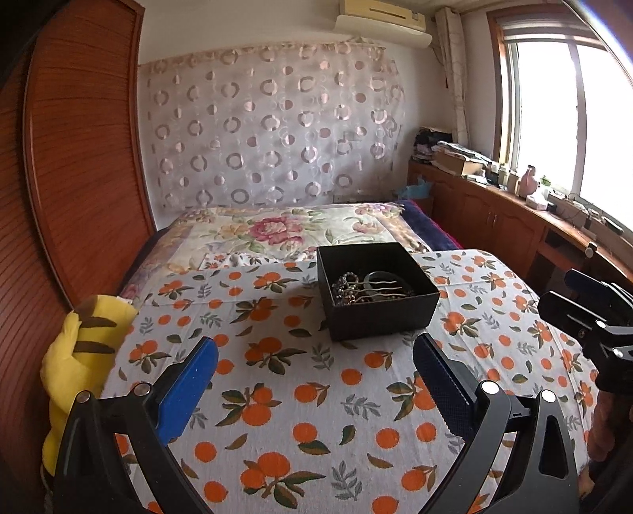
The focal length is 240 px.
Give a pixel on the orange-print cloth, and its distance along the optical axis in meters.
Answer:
(301, 380), 0.228 meters

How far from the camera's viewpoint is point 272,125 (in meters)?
1.736

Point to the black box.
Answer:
(378, 291)

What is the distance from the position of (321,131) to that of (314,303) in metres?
1.929

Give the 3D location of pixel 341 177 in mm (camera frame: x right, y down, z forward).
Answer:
(225, -824, 2082)

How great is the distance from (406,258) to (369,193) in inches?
78.72

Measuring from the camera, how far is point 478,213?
1.354 metres

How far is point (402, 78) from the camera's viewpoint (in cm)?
161.2

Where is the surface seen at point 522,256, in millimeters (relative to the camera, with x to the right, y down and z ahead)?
(1189, -72, 1030)

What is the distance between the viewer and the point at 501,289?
339 millimetres

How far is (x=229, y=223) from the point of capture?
123.3 cm

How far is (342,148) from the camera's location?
1.934m

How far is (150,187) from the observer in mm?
1749

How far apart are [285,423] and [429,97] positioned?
102.69 inches

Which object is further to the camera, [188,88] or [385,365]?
[188,88]

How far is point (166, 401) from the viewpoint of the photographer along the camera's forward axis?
59mm

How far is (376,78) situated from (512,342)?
2.246 meters

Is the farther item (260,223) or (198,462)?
(260,223)

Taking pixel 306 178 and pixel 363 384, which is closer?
pixel 363 384
